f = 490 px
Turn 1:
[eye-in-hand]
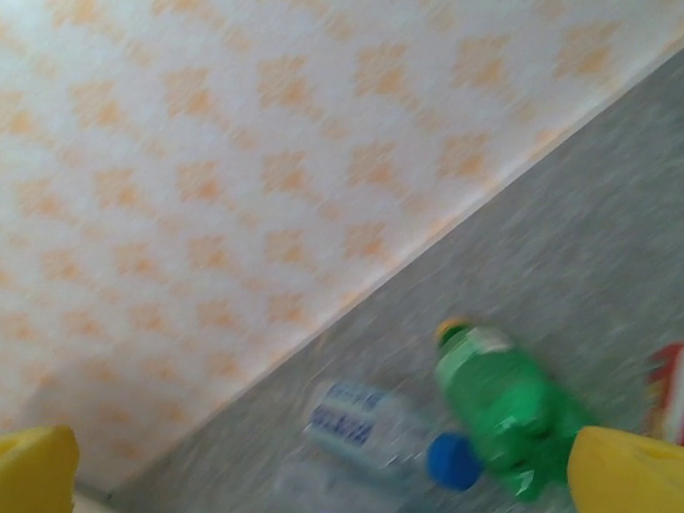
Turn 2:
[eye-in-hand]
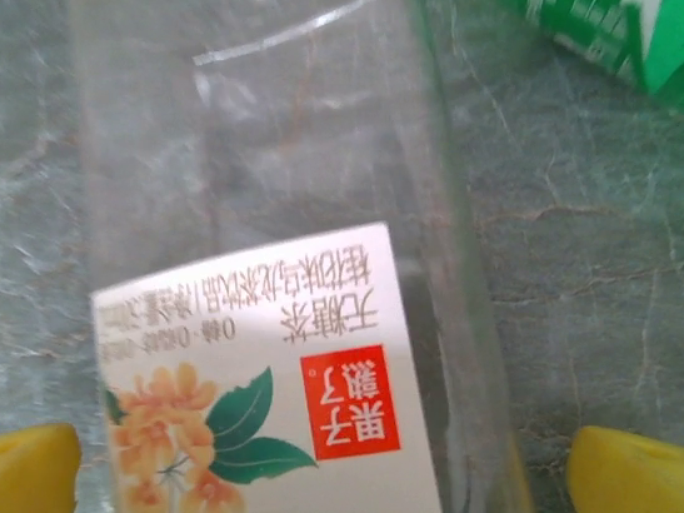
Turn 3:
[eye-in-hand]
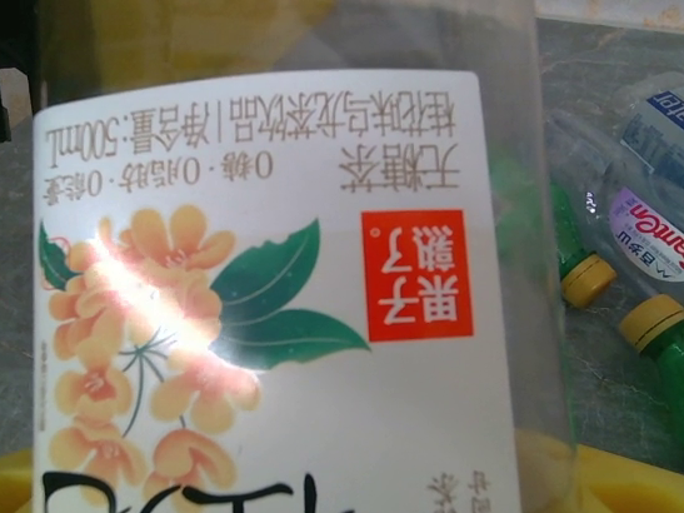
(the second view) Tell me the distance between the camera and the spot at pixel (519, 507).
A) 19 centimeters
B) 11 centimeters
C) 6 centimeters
B
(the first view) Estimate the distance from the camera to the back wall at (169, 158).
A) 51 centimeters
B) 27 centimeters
A
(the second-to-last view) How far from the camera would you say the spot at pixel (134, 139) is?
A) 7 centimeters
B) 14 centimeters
B
